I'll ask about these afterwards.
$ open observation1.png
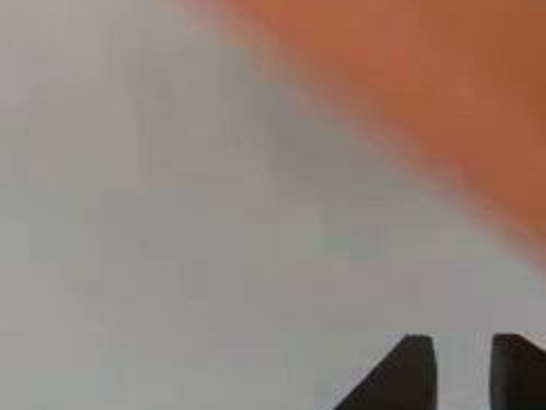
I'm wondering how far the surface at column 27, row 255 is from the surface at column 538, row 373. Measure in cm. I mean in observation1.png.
11.5

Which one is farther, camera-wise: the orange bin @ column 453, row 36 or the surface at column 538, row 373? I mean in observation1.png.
orange bin @ column 453, row 36

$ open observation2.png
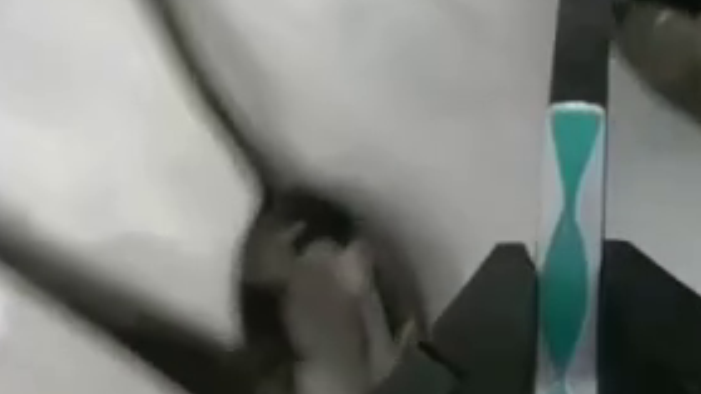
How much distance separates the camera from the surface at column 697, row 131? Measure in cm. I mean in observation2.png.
12.0

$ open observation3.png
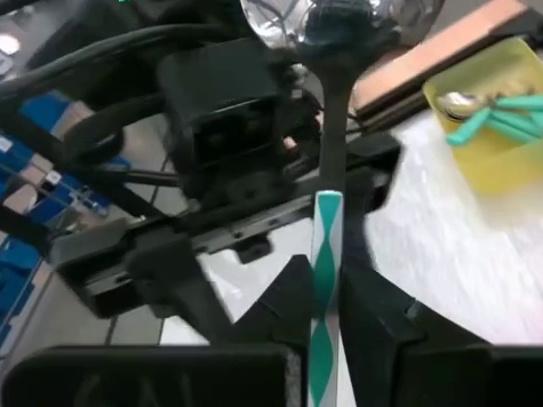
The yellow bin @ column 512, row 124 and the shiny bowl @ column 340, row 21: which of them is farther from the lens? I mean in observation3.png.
yellow bin

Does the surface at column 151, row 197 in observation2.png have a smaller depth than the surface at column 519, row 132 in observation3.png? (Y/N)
Y

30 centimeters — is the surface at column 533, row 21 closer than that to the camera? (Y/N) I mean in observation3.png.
N

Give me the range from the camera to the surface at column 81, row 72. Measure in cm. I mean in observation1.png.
15.0

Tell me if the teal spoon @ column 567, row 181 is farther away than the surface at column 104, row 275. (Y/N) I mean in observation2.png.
N

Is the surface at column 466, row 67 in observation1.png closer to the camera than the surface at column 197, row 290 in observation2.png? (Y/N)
Y

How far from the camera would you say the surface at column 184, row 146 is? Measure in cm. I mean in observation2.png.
15.9

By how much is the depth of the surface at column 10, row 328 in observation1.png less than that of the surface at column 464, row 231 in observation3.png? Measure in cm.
25.6

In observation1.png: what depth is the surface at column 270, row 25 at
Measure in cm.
14.4

